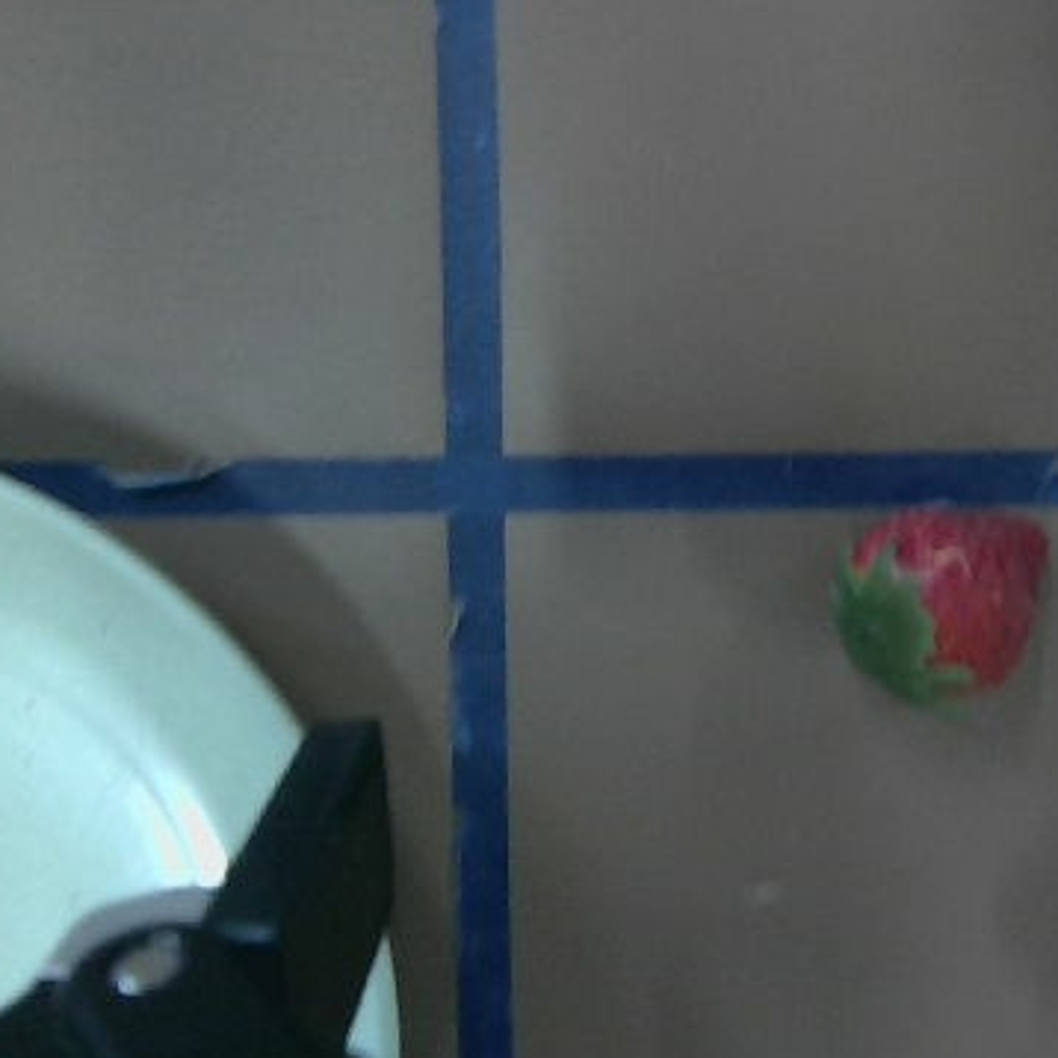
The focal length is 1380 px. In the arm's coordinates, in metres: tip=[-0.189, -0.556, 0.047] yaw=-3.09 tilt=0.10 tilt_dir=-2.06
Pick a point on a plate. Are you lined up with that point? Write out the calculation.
Plate: pixel (1, 734)
Spot straight below the gripper: (752, 603)
Gap right in the picture ≈ -0.128 m
Gap up in the picture ≈ -0.018 m
Picture right, in the arm's axes = (cos(yaw), sin(yaw)) = (cos(-3.09), sin(-3.09)) = (-0.999, -0.052)
Picture up, in the arm's axes = (-sin(yaw), cos(yaw)) = (0.052, -0.999)
Move = gap right * picture right + gap up * picture up = -0.128 * (-0.999, -0.052) + (-0.018) * (0.052, -0.999) = (0.127, 0.025) m
Goal = tip + move = (-0.189, -0.556) + (0.127, 0.025) = (-0.062, -0.531) m
Distance to move = sqrt(0.127^2 + 0.025^2) = 0.129 m
Lined up (within 0.02 m)? 0.129 >= 0.02, so no
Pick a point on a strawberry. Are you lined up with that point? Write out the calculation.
Strawberry: pixel (941, 586)
Spot straight below the gripper: (752, 603)
Gap right in the picture ≈ 0.027 m
Gap up in the picture ≈ 0.010 m
Picture right, in the arm's axes = (cos(yaw), sin(yaw)) = (cos(-3.09), sin(-3.09)) = (-0.999, -0.052)
Picture up, in the arm's axes = (-sin(yaw), cos(yaw)) = (0.052, -0.999)
Move = gap right * picture right + gap up * picture up = 0.027 * (-0.999, -0.052) + 0.010 * (0.052, -0.999) = (-0.026, -0.011) m
Goal = tip + move = (-0.189, -0.556) + (-0.026, -0.011) = (-0.215, -0.567) m
Distance to move = sqrt((-0.026)^2 + (-0.011)^2) = 0.028 m
Lined up (within 0.02 m)? 0.028 >= 0.02, so no
